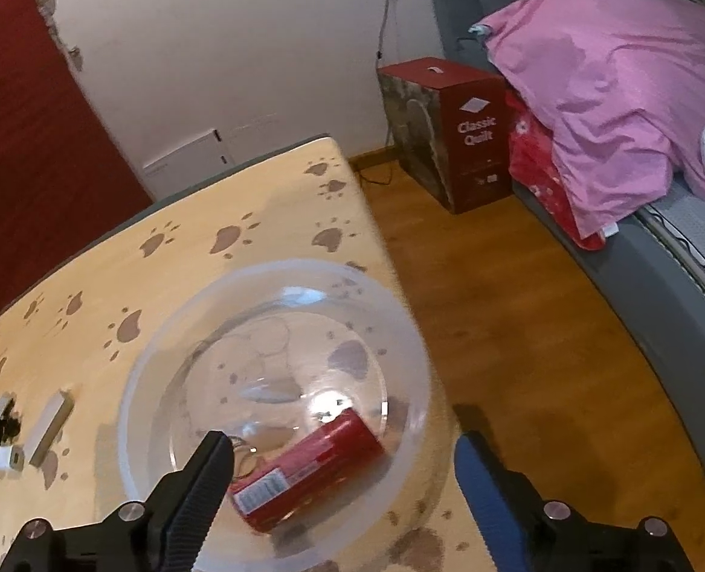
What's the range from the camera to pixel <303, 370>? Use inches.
10.1 in
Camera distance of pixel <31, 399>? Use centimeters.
31.9 cm
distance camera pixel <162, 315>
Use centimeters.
33.9 cm
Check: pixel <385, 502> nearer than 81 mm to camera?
no
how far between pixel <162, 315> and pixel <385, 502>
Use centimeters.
28.6 cm
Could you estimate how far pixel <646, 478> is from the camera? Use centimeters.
60.9 cm
